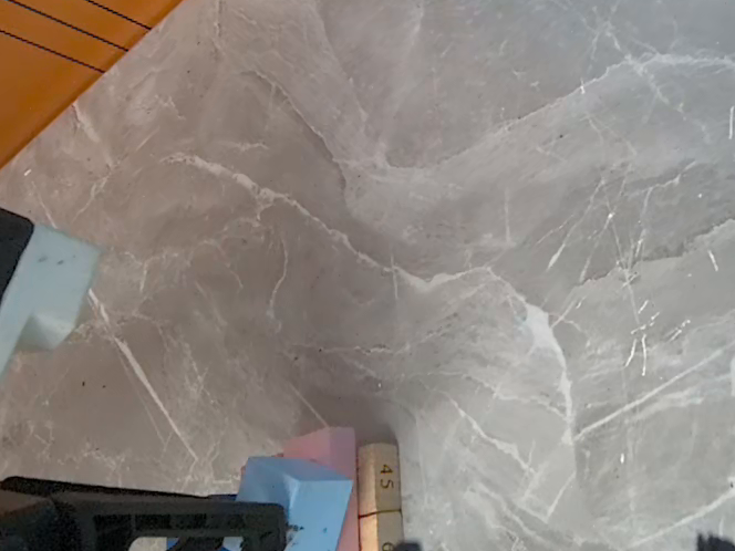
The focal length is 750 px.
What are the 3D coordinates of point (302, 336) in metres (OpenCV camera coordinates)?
(-0.028, 0.026, 0.406)

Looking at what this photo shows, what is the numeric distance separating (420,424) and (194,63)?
335 millimetres

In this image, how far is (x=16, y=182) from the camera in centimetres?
75.3

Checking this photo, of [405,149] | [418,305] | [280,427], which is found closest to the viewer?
[418,305]

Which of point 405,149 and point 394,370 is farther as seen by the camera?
point 405,149

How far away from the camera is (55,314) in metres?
0.25

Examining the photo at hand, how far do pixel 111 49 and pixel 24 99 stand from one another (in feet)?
0.34

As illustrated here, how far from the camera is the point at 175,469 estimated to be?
0.47 m

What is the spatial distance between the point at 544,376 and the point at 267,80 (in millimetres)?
279

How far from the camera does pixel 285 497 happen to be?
30.7 centimetres

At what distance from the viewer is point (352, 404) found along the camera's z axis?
0.37 metres

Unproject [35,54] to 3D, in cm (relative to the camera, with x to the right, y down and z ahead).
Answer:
(-26.9, -18.1, 70.2)

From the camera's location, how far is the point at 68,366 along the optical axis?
59.3 centimetres

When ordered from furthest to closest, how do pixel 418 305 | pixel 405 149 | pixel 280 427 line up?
1. pixel 280 427
2. pixel 405 149
3. pixel 418 305

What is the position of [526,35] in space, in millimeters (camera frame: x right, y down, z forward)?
(72, -103, 326)

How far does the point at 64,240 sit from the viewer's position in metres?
0.26

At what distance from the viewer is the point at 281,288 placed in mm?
427

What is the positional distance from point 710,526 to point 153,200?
0.43 meters

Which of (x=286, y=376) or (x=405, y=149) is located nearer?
(x=405, y=149)

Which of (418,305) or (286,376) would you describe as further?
(286,376)

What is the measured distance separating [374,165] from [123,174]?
10.74 inches

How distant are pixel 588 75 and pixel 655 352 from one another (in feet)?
0.37

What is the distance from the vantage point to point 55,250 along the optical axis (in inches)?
9.99
